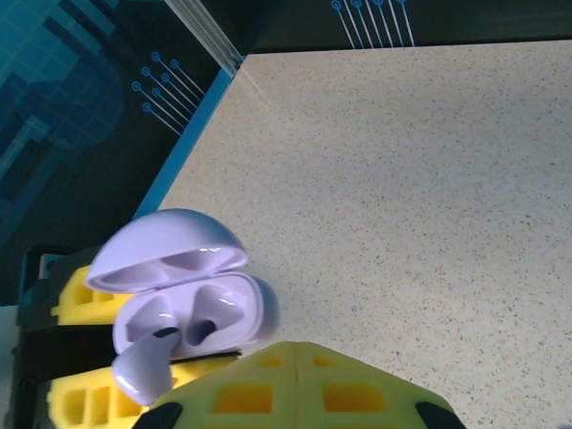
1. The point at (x=274, y=79) or the point at (x=394, y=174), farther from camera?
the point at (x=274, y=79)
2. Could you estimate how far the point at (x=492, y=319) is from the camera? Use centimeters.
about 38.0 cm
3. In this picture, how far from the camera is the point at (x=466, y=390)? Use centimeters.
about 36.4 cm
4. What's the camera's distance to the point at (x=312, y=350)? Use centimeters.
about 8.3 cm
